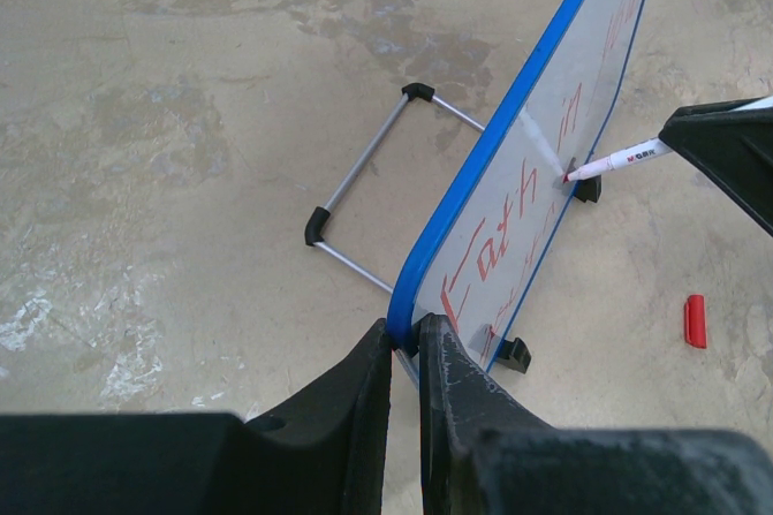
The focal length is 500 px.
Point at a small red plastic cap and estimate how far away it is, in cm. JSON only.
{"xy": [696, 331], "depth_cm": 38.4}
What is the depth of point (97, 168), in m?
0.305
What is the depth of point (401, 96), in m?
0.381
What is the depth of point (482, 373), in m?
0.097
